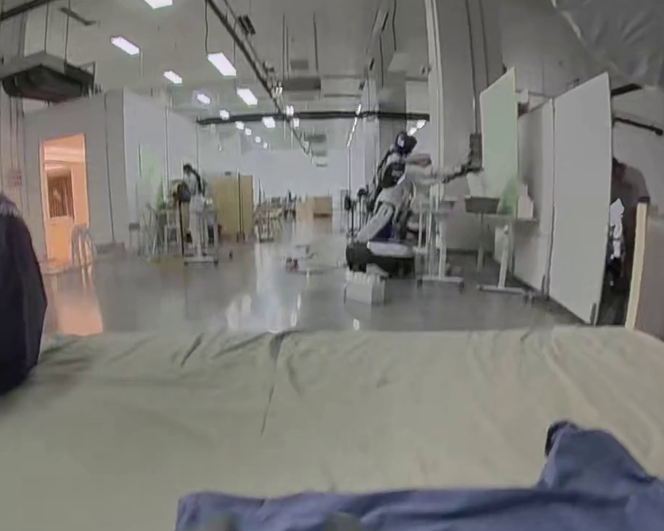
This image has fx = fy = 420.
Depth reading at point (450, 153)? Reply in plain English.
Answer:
In camera coordinates, point (450, 153) has a depth of 19.1 feet.
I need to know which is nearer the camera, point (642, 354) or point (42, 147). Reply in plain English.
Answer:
The nearer to the camera, of point (642, 354) and point (42, 147), is point (642, 354).
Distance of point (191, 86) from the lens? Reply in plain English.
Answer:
Seen from the camera, point (191, 86) lies at a depth of 24.3 feet.
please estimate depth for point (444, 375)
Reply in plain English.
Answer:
The range from the camera to point (444, 375) is 2.6 feet.
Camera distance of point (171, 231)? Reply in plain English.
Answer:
Measured from the camera, point (171, 231) is 21.4 feet away.
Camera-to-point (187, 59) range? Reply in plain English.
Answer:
The distance between the camera and point (187, 59) comes out to 23.1 feet.
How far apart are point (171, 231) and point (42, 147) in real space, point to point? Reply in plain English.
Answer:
The segment joining point (171, 231) and point (42, 147) has a length of 10.1 feet.
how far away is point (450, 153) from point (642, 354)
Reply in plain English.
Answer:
The Euclidean distance from point (642, 354) to point (450, 153) measures 17.5 feet.
